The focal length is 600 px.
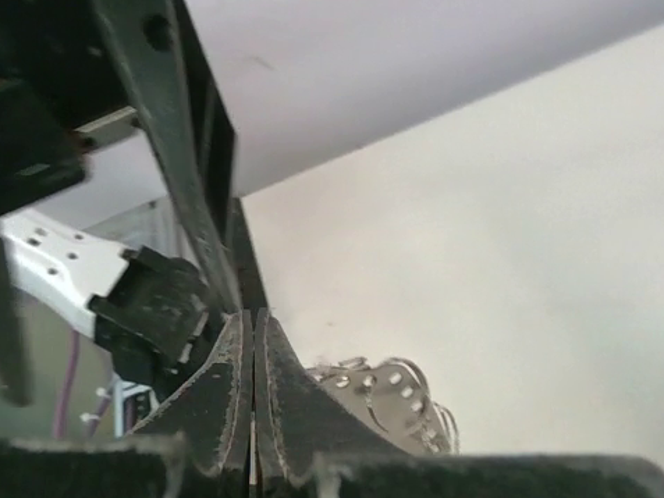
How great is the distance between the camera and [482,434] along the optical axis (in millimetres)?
441

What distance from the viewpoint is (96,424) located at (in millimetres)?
527

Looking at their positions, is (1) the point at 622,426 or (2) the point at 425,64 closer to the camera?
(1) the point at 622,426

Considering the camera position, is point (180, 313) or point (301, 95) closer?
point (180, 313)

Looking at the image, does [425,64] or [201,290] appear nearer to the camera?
[201,290]

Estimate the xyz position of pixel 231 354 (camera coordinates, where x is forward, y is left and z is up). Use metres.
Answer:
(0.113, 0.019, -0.020)

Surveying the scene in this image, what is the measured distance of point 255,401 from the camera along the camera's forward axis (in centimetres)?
9.2

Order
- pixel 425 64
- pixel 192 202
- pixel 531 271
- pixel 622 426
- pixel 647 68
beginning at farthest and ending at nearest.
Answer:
1. pixel 425 64
2. pixel 647 68
3. pixel 531 271
4. pixel 622 426
5. pixel 192 202

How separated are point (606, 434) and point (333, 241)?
11.85 inches

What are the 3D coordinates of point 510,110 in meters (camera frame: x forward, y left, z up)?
(0.689, -0.192, 0.152)

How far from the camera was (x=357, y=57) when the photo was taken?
2.316 feet

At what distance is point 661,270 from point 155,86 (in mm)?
461

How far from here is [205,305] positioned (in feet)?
1.480

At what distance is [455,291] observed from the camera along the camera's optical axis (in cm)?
53.6

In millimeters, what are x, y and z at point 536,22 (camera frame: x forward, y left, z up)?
(742, -237, 266)

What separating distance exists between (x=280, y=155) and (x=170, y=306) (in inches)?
14.54

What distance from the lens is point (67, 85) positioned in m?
0.180

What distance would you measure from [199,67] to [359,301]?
15.24 inches

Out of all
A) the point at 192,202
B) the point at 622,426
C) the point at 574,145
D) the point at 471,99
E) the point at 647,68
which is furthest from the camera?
the point at 471,99

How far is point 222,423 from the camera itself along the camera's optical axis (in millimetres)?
82

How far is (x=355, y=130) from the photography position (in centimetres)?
76.6

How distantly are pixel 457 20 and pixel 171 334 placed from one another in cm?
50.4

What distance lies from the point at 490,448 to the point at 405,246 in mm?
215
